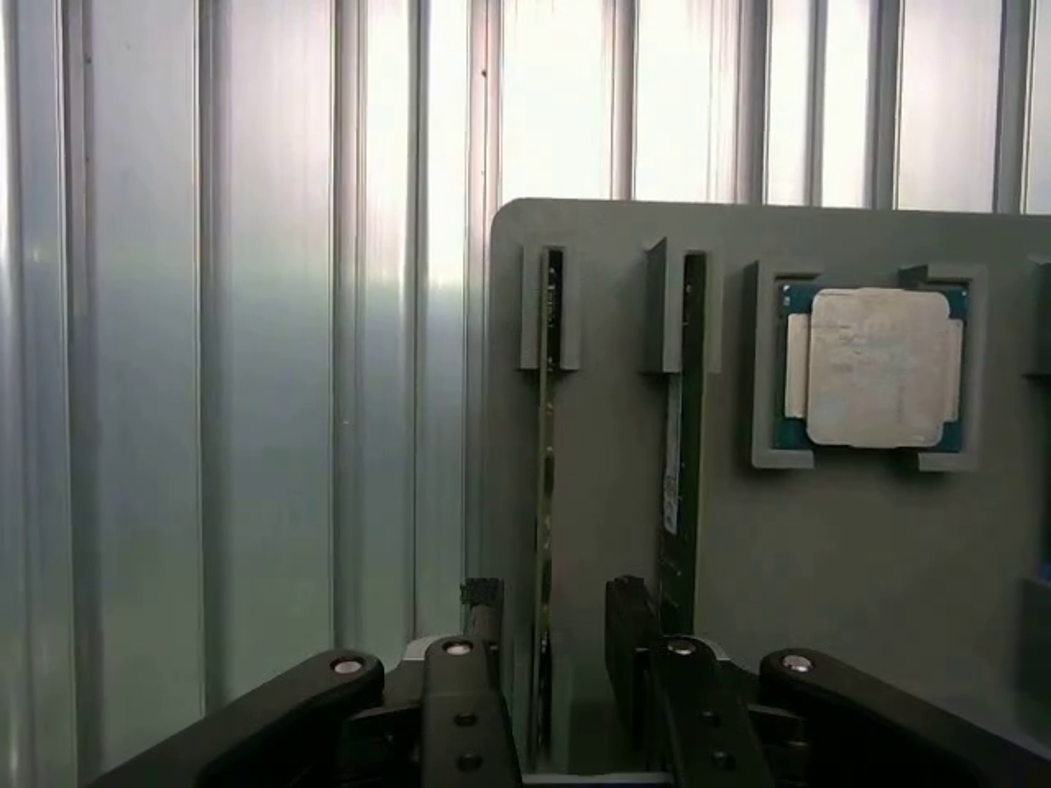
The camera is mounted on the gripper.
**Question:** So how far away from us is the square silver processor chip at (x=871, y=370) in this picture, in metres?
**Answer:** 0.175m

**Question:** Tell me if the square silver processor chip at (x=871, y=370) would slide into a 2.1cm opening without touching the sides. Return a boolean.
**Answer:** false

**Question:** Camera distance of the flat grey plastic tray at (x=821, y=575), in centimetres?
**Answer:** 19.0cm

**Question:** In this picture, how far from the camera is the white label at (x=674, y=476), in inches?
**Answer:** 7.0in

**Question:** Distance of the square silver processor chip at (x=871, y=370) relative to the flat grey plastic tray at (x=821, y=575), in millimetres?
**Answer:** 62mm

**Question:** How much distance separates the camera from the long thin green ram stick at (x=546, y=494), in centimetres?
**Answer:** 17.2cm

